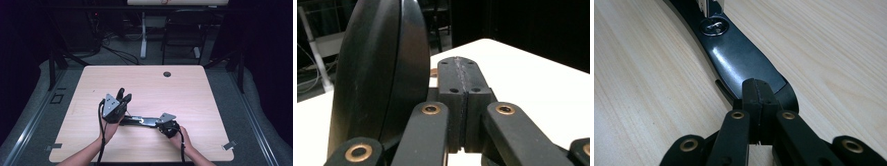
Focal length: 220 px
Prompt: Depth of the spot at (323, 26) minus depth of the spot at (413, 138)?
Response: It's 67.6 in farther away.

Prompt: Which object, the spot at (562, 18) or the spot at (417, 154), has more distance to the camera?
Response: My answer is the spot at (562, 18).

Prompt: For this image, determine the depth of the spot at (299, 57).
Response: The spot at (299, 57) sits about 70.1 in away.

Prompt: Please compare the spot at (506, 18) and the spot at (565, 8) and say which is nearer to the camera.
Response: It's the spot at (565, 8).

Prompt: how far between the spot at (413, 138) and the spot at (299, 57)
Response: Close to 82.5 in.

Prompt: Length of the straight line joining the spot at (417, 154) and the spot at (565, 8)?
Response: Around 47.2 in.

